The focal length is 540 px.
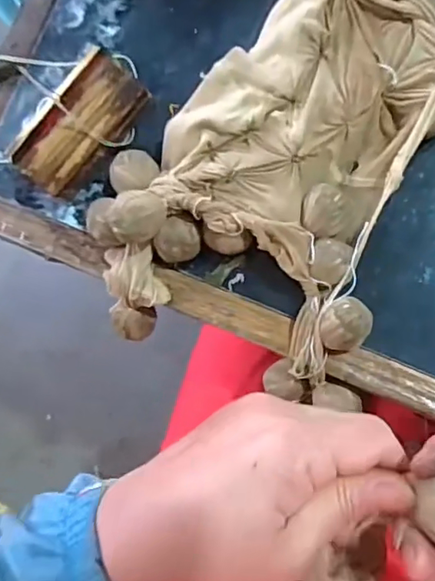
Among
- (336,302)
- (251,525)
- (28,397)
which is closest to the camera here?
(251,525)

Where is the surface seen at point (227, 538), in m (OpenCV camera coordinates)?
(0.004, 0.087, 0.186)

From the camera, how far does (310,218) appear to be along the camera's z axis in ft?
1.11

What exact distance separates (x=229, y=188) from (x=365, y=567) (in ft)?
0.76

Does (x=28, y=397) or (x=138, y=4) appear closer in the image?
(x=138, y=4)

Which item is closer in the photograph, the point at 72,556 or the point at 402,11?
the point at 72,556

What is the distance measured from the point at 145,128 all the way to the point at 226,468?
10.95 inches

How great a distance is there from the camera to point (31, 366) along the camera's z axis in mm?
1069

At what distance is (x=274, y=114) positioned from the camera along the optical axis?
1.133 feet

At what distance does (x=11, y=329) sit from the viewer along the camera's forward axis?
3.539 ft

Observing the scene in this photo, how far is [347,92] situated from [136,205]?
0.15 meters

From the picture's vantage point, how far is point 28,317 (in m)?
1.07

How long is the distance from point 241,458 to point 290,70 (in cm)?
25.8

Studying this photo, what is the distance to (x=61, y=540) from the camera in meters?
0.20

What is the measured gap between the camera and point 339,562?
0.784 ft

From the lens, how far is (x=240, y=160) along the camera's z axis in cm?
34.8

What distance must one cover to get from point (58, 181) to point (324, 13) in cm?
20.6

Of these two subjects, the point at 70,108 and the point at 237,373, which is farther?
the point at 237,373

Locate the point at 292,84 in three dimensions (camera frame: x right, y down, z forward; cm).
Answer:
(5.0, -13.2, 34.9)

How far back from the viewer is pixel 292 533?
195 mm

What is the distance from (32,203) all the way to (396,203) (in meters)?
0.26

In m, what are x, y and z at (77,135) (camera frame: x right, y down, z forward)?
(-0.088, -0.100, 0.373)

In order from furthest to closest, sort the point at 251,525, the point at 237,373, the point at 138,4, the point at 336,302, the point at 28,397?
the point at 28,397
the point at 237,373
the point at 138,4
the point at 336,302
the point at 251,525
